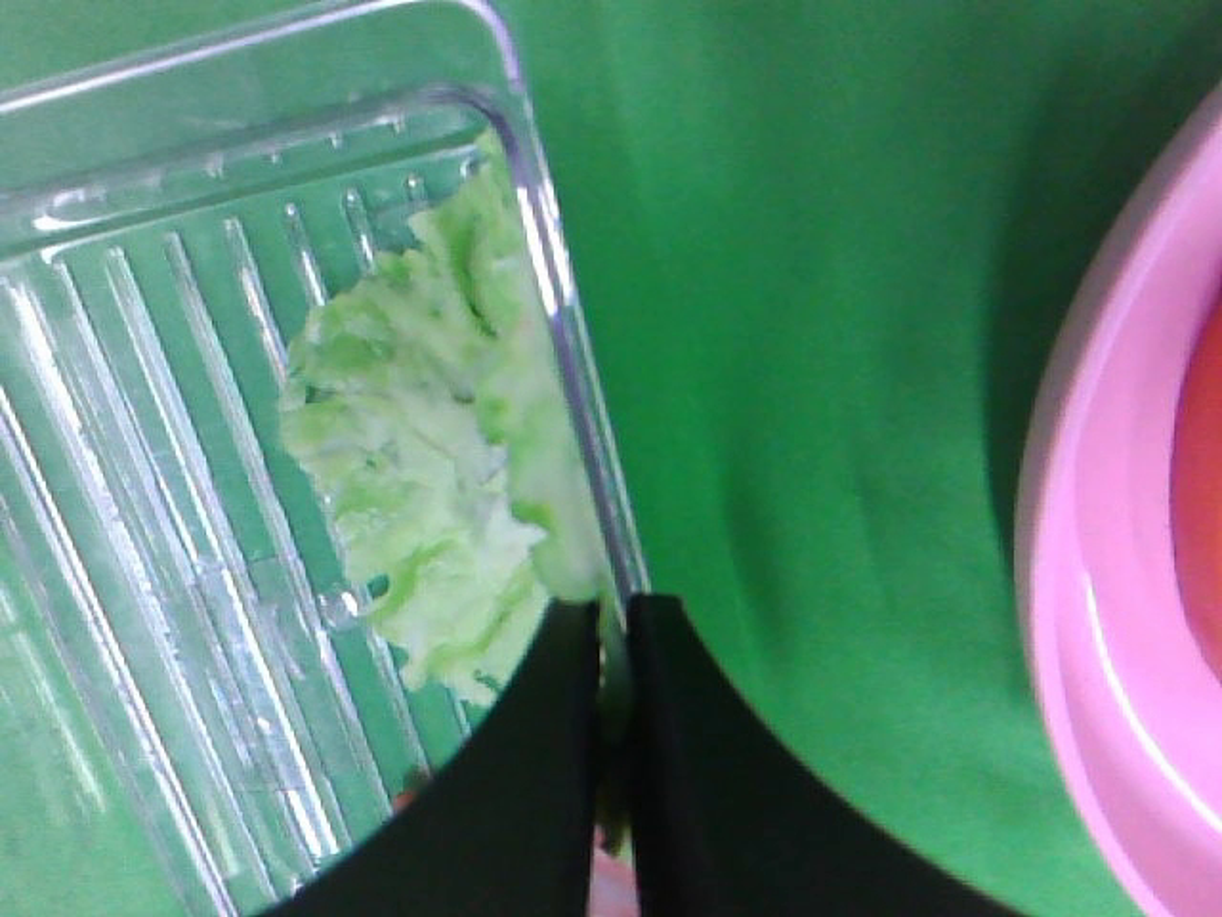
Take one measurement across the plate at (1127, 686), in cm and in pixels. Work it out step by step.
Real span ≈ 10.3 cm
Edge pixels: (1118, 218), (1118, 877)
Span in the image = 877 - 218 = 659 px
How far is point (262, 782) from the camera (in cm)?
20.0
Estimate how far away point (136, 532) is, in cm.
18.4
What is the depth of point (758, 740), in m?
0.08
